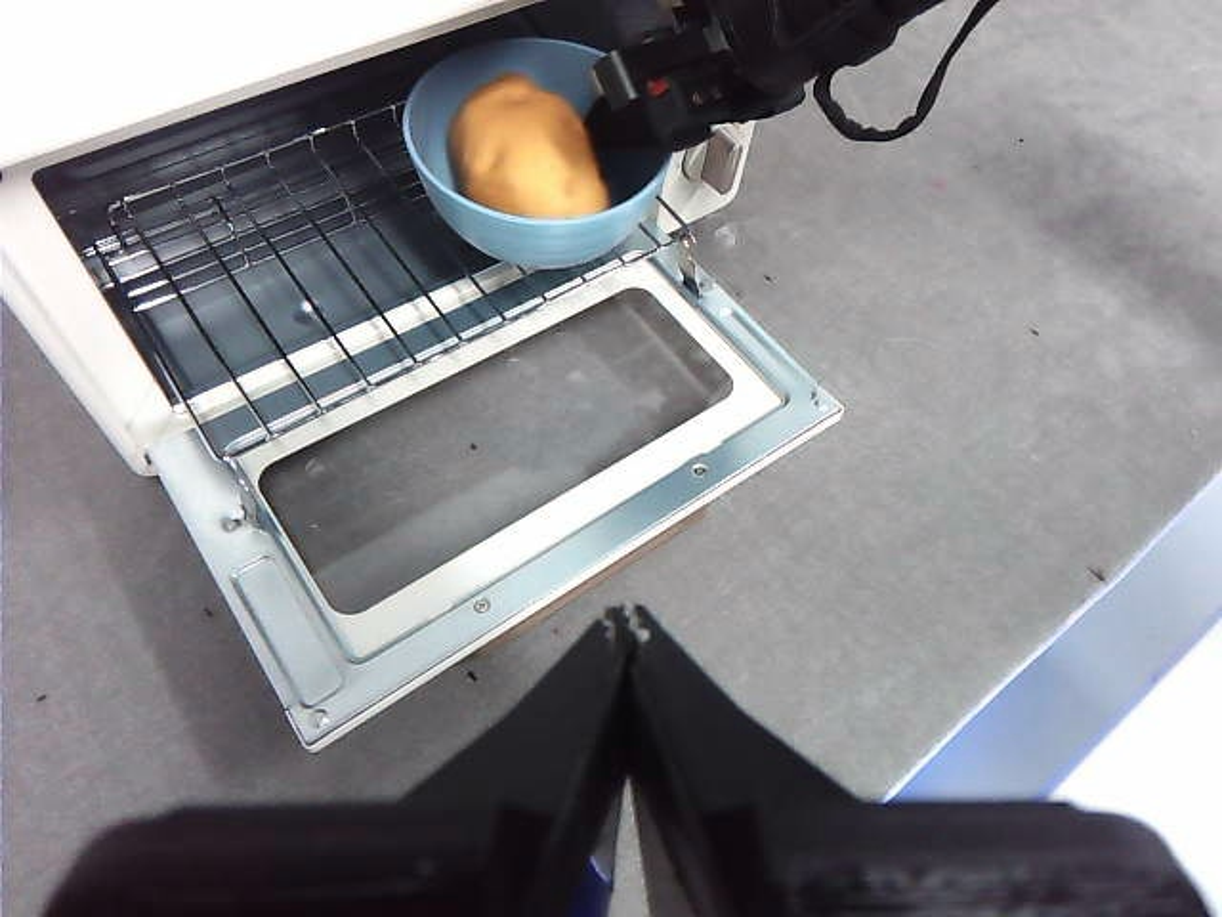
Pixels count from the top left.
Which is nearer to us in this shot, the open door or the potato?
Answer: potato
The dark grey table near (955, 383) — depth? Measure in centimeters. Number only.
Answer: 51
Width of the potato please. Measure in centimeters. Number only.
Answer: 6
